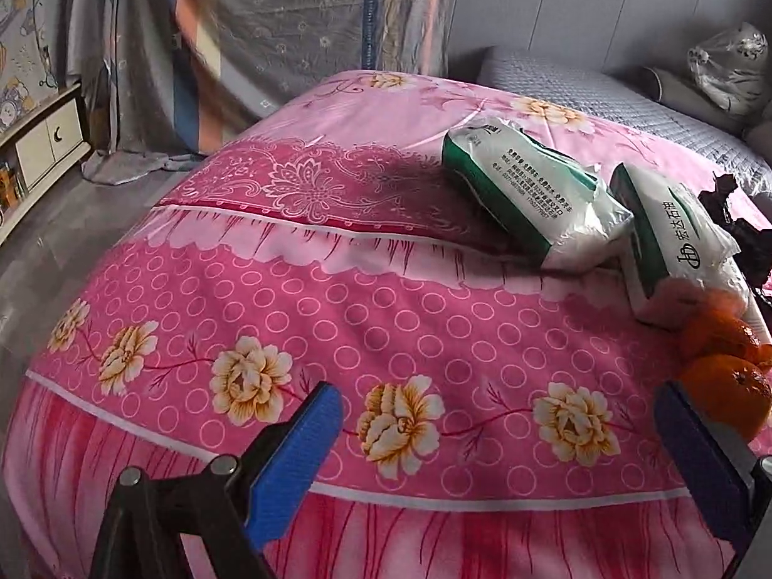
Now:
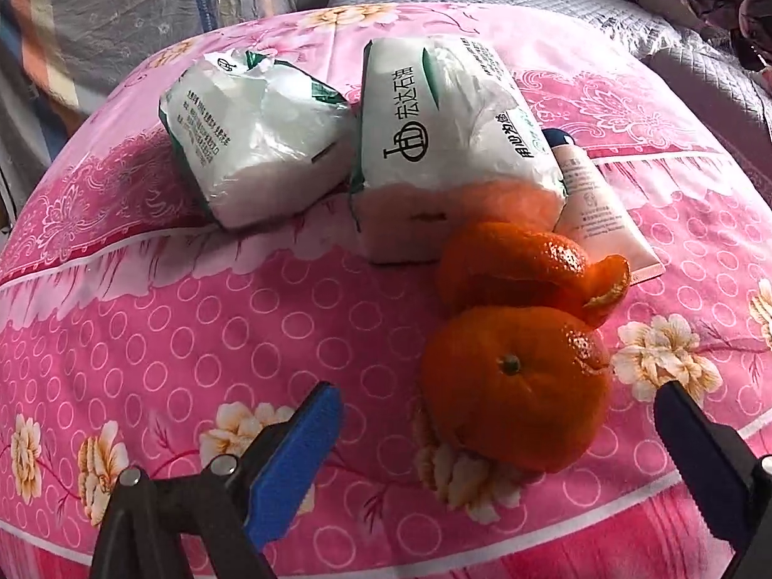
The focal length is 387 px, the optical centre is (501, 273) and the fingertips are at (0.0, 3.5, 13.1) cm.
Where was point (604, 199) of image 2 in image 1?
[756, 313]
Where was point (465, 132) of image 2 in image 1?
[717, 259]
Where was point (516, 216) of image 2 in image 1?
[727, 312]
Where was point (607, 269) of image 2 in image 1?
[765, 350]
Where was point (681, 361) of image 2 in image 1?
out of view
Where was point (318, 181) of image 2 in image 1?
[601, 256]
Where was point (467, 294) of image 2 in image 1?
[710, 346]
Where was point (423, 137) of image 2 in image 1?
[696, 255]
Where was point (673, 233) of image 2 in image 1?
out of view
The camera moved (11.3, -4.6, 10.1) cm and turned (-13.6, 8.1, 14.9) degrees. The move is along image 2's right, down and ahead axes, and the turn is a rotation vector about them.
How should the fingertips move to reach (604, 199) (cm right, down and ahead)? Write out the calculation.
Match in image 1: (756, 313)
Lens distortion: too large to triangulate
Depth by eye: about 18.8 cm
Right of the camera: about 5.2 cm
Down from the camera: about -3.8 cm
From the fingertips = (right, down, depth) - fingertips = (5.2, -3.8, 18.8) - (0.0, 3.5, 13.1) = (5.2, -7.3, 5.7) cm
Between the fingers? no
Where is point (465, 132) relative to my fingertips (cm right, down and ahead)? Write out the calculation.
Match in image 1: (717, 259)
Lens distortion: too large to triangulate
Depth by eye: about 14.0 cm
Right of the camera: about -1.4 cm
Down from the camera: about -5.4 cm
From the fingertips = (right, down, depth) - fingertips = (-1.4, -5.4, 14.0) - (0.0, 3.5, 13.1) = (-1.4, -8.9, 0.9) cm
Between the fingers? no
